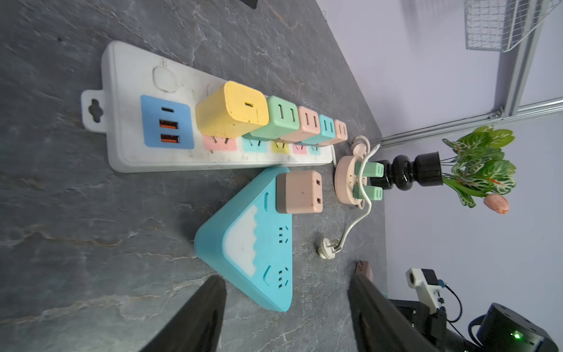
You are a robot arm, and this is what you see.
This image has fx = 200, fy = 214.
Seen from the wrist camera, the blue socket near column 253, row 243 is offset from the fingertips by 1 in left.
